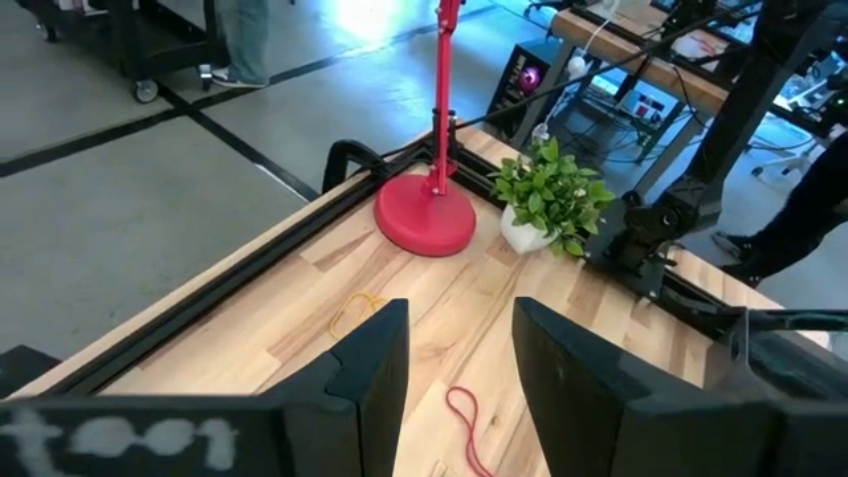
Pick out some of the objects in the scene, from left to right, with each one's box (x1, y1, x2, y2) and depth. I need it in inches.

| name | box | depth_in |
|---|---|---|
| wooden desk | [17, 176, 776, 477] | 17.6 |
| black cart | [17, 0, 227, 103] | 76.5 |
| red desk lamp | [375, 0, 476, 257] | 23.6 |
| black computer tower | [488, 38, 560, 139] | 94.6 |
| green potted plant | [493, 138, 615, 257] | 21.9 |
| wooden desk | [551, 4, 727, 117] | 60.8 |

